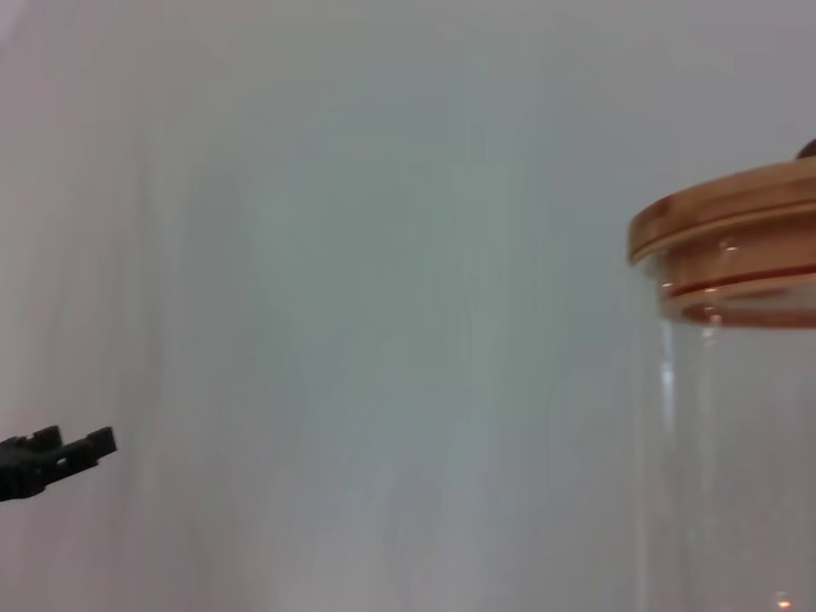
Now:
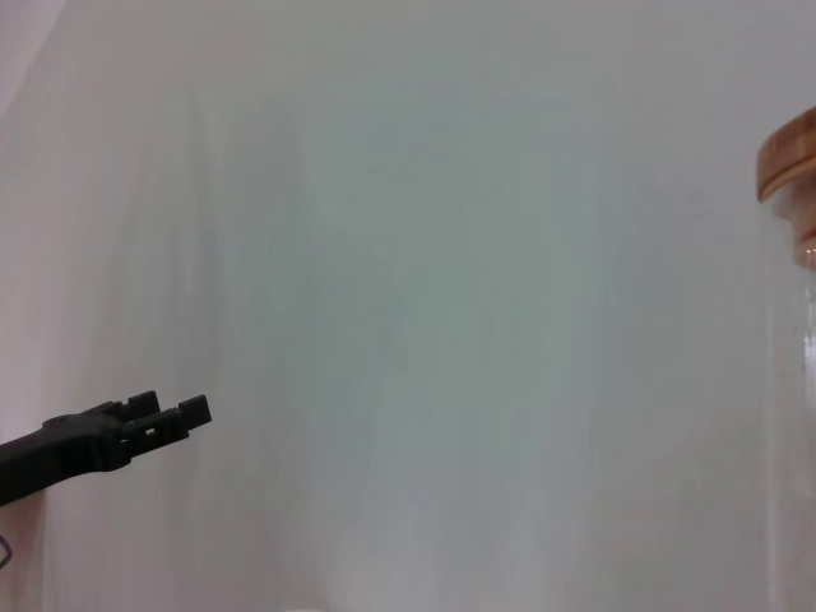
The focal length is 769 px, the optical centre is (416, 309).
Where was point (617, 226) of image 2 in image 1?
[507, 274]
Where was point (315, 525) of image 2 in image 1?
[245, 543]
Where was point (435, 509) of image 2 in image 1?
[353, 524]
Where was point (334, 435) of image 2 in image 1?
[263, 459]
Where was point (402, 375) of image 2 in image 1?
[324, 404]
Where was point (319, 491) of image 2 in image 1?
[248, 511]
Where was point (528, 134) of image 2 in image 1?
[434, 193]
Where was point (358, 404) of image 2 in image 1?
[285, 431]
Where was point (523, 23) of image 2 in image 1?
[430, 96]
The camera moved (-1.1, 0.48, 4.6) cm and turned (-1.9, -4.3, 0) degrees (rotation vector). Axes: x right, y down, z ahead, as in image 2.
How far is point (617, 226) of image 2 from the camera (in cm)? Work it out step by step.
Same point in image 1: (507, 274)
Lens distortion: small
Without the rotation = (507, 274) rotated by (1.9, 4.3, 0) degrees = (566, 248)
Shift in x = 566 - 617 = -51 px
Pixels from centre = 566 - 416 = 150 px
Depth = (focal length × move right - pixels from centre × move ahead) / shift = (769 × (-1.1) - 150 × 4.6) / (-51) = (-845.9 - 690) / (-51) = -1535.9 / (-51) = 30.1 cm
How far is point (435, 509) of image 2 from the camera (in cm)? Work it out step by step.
Same point in image 1: (353, 524)
Lens distortion: small
Without the rotation = (353, 524) rotated by (1.9, 4.3, 0) degrees = (411, 496)
Shift in x = 411 - 435 = -24 px
Pixels from centre = 411 - 416 = -5 px
Depth = (focal length × move right - pixels from centre × move ahead) / shift = (769 × (-1.1) - (-5) × 4.6) / (-24) = (-845.9 - (-23)) / (-24) = -822.9 / (-24) = 34.3 cm
